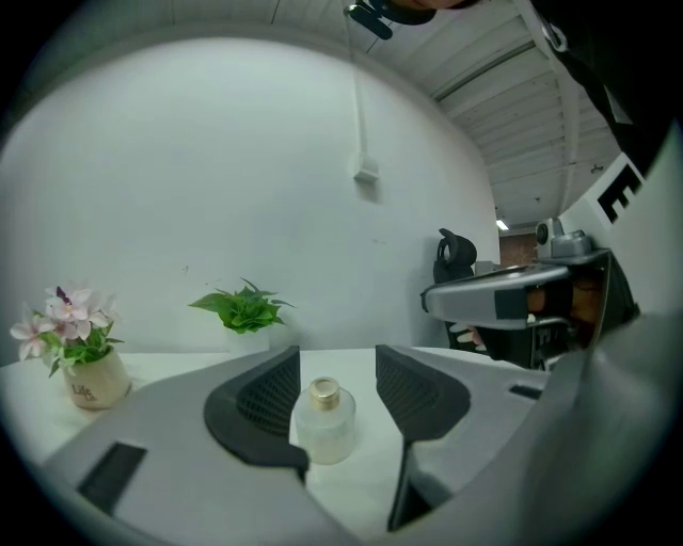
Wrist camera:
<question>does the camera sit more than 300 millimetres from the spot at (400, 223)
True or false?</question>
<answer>true</answer>
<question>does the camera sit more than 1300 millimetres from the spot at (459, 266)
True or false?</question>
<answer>false</answer>
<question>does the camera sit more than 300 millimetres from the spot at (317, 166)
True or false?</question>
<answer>true</answer>
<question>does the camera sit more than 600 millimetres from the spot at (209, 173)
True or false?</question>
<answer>false</answer>
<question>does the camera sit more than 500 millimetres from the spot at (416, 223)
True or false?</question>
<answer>true</answer>
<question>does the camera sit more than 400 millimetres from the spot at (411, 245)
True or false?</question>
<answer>true</answer>
